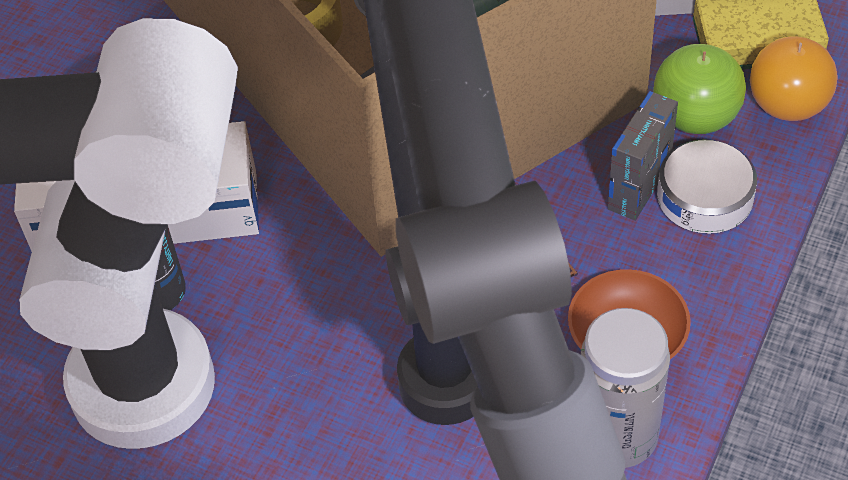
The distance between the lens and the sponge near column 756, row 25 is 1.5 m.
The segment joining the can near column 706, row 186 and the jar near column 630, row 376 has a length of 0.3 m.
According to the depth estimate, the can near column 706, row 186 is 1.3 m from the camera.
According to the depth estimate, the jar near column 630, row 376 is 1.1 m from the camera.
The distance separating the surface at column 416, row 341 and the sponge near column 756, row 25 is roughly 0.5 m.
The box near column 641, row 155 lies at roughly 1.3 m from the camera.
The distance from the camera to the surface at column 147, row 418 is 1.2 m.
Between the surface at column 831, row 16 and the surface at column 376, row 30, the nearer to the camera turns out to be the surface at column 376, row 30.
